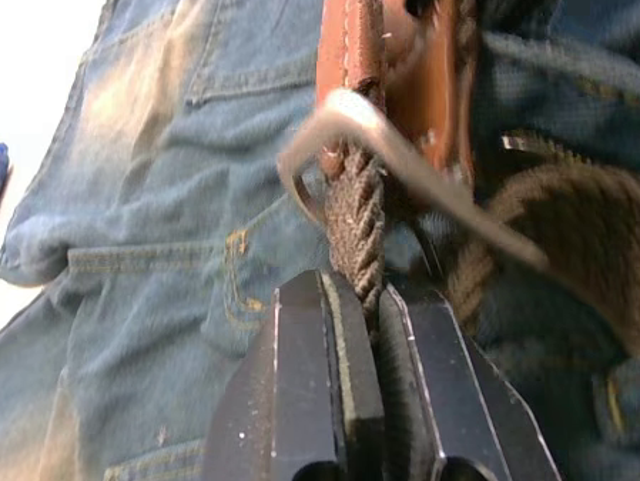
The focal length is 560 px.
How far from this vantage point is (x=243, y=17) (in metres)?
0.295

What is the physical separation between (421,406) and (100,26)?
49.4 centimetres

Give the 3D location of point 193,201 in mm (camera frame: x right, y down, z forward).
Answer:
(-57, -17, 252)

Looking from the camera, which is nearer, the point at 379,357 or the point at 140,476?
the point at 379,357

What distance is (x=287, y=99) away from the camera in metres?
0.237

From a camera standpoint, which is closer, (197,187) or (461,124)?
(461,124)

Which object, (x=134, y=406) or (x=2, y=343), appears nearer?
(x=134, y=406)

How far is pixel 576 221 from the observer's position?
104mm

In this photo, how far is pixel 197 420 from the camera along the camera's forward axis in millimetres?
199

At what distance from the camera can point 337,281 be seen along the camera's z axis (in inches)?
3.32

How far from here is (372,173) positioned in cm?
9.1

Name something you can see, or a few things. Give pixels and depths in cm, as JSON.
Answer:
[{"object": "braided belt", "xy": [357, 231], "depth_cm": 8.9}, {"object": "buckle", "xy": [386, 160], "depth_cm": 8.8}]

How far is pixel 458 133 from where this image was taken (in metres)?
0.096

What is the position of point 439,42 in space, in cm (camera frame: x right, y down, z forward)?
(2.2, -3.6, 10.2)

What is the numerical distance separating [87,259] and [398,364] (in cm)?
25.8

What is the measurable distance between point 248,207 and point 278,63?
0.244 ft

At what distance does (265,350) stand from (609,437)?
6.7 cm

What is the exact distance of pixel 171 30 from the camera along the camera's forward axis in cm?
35.4
